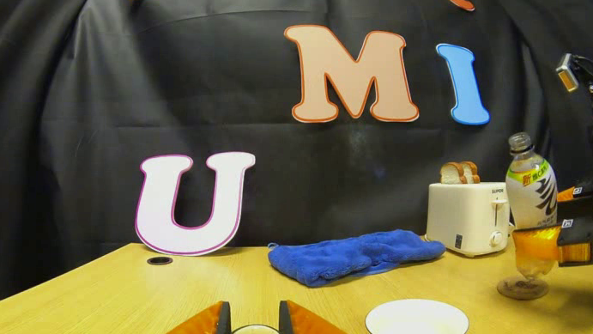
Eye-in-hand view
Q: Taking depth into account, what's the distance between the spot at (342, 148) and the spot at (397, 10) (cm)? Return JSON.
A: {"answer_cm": 57.0}
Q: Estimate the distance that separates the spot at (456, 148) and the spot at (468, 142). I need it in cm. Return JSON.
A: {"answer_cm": 5.4}
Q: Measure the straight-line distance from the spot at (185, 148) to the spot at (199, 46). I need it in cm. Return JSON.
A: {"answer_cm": 31.7}
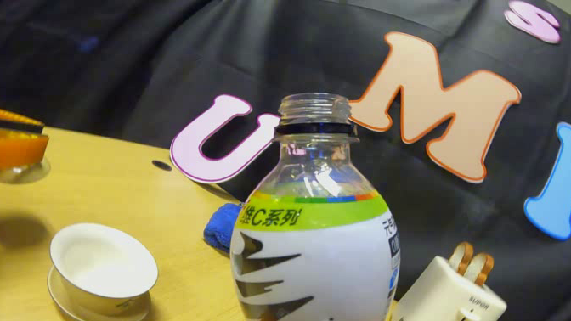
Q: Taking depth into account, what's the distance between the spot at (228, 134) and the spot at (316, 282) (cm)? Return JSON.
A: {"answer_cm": 76.8}
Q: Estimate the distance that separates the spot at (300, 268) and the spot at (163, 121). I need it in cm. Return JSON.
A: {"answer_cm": 95.3}
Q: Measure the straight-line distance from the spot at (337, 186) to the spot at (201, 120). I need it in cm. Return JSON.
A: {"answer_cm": 80.3}
